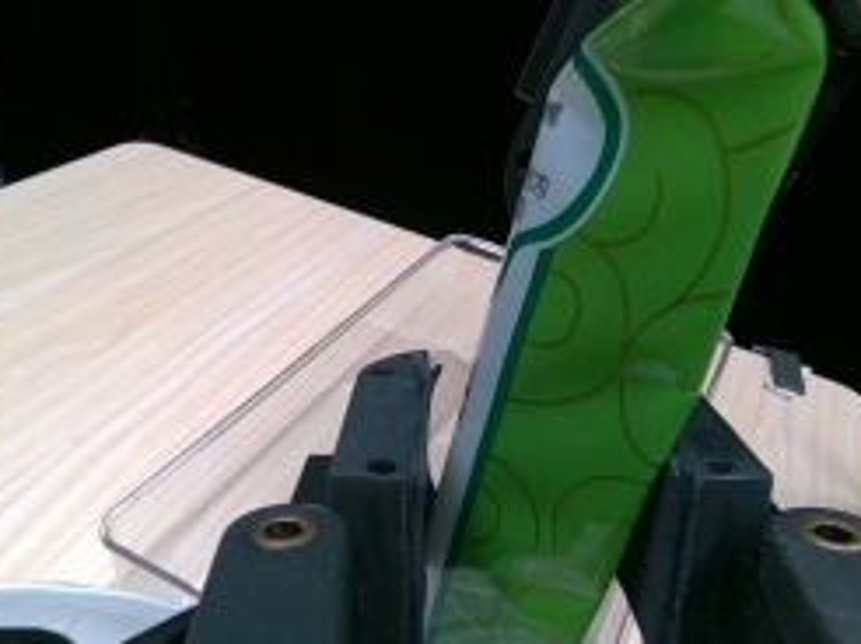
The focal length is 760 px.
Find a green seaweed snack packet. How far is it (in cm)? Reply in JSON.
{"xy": [684, 89], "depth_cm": 6.9}
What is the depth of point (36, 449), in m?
0.349
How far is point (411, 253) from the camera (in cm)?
55.1
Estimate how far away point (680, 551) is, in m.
0.082
